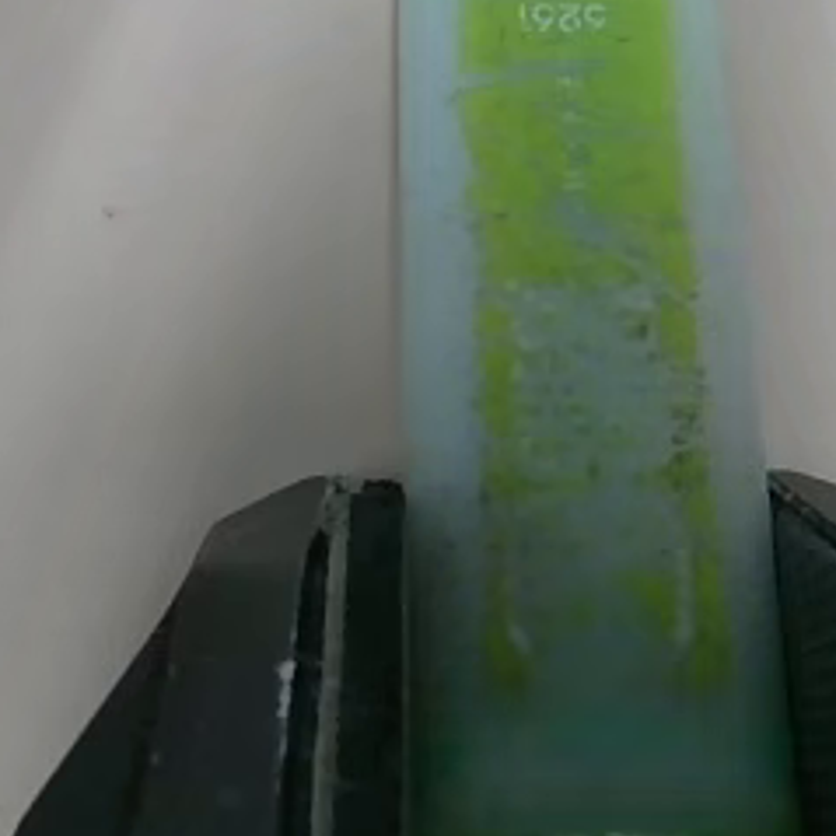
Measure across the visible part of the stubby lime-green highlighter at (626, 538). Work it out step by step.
True size ≈ 2.3 cm
Edge pixels: (406, 548), (766, 533)
Size in pixels = √((766 − 406)² + (548 − 533)²) = 360 px
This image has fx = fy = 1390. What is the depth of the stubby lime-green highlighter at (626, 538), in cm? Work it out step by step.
Distance = focal length × true size / size in pixels = 1390 × 2.3 / 360 = 8.9 cm
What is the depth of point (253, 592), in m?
0.074
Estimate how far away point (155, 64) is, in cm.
11.6
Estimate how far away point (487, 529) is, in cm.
8.5
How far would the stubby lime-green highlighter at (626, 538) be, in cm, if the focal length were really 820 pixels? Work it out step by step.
Distance = focal length × true size / size in pixels = 820 × 2.3 / 360 = 5.2 cm
